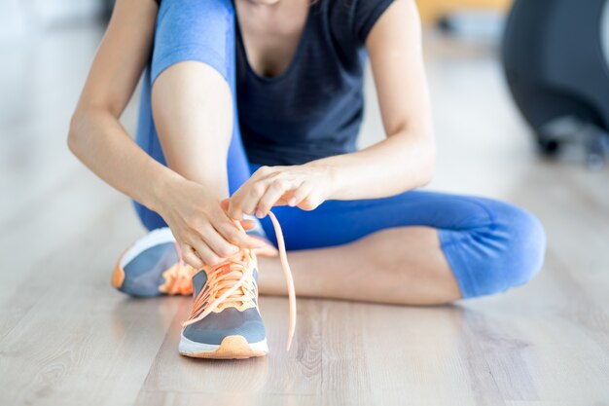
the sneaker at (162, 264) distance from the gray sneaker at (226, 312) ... 0.8 ft.
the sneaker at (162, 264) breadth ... 0.3 ft.
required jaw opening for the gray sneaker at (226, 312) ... 0.3 ft.
